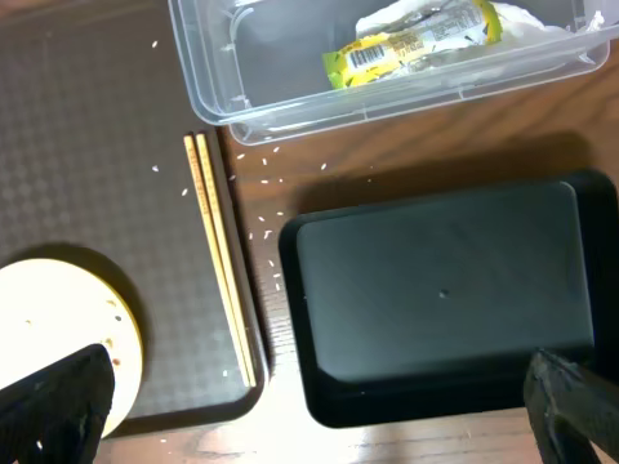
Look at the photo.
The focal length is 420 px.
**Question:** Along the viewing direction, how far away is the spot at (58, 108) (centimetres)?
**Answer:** 39.5 cm

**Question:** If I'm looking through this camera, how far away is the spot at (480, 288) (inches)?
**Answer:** 14.6 in

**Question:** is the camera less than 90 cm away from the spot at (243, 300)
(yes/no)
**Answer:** Yes

